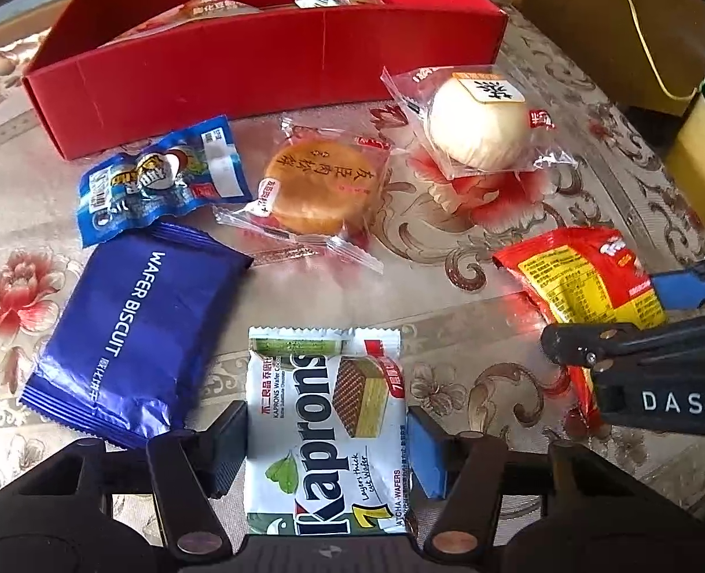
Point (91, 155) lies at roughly 22.3 cm from the camera.
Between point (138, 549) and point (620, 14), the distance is 65.8 cm.
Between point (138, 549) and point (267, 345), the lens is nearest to point (138, 549).
